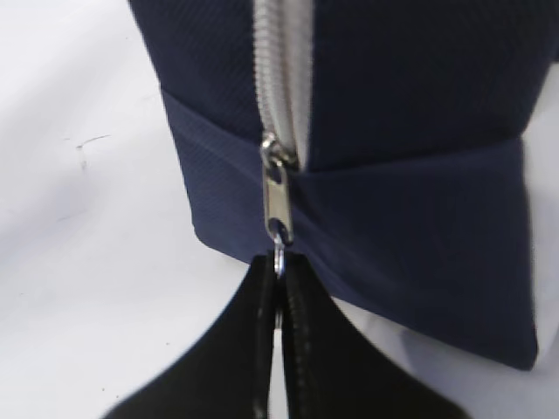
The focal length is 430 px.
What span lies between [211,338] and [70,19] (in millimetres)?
448

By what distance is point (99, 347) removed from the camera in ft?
0.592

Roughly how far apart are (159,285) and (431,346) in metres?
0.117

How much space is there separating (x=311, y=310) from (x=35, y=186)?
230mm

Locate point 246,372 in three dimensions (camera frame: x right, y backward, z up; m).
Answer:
(-0.005, -0.067, -0.028)

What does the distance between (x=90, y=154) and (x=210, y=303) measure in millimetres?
140

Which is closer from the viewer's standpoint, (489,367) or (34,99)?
(489,367)

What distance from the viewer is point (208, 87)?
0.103 meters

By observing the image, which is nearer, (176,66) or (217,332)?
(217,332)

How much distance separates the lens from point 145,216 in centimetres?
22.5

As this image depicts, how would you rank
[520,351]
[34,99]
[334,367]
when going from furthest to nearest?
[34,99], [520,351], [334,367]

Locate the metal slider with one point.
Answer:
(279, 196)

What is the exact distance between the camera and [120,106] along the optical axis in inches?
11.74

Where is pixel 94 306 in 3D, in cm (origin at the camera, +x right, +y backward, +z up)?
(-8.4, -19.4, -5.1)

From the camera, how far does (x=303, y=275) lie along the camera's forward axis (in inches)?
4.04

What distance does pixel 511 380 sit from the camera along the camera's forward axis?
145 millimetres

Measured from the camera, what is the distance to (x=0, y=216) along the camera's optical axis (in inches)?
9.66

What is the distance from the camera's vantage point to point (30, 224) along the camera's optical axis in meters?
0.237
